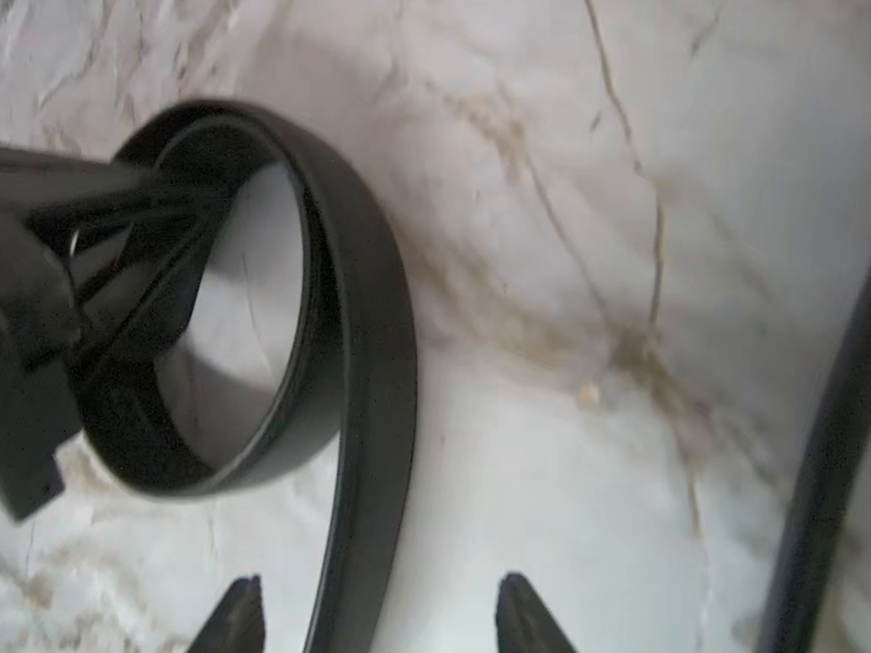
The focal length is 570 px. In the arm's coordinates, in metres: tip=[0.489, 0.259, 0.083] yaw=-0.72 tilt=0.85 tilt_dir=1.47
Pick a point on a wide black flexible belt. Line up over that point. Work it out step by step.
Wide black flexible belt: at (349, 387)
Spot straight below the gripper: (512, 538)
Offset right in the image: about -0.030 m
Offset up in the image: about 0.035 m
Image right, in the arm's axes = (cos(yaw), sin(yaw)) = (cos(-0.72), sin(-0.72)) = (0.752, -0.659)
Image up, in the arm's axes = (-sin(yaw), cos(yaw)) = (0.659, 0.752)
Move = offset right * image right + offset up * image up = -0.030 * (0.752, -0.659) + 0.035 * (0.659, 0.752) = (0.001, 0.046) m
New position = tip + move = (0.489, 0.259) + (0.001, 0.046) = (0.490, 0.305) m
Length of the move = sqrt(0.001^2 + 0.046^2) = 0.046 m
Lined up before the move (within 0.02 m)? 0.046 >= 0.02, so no
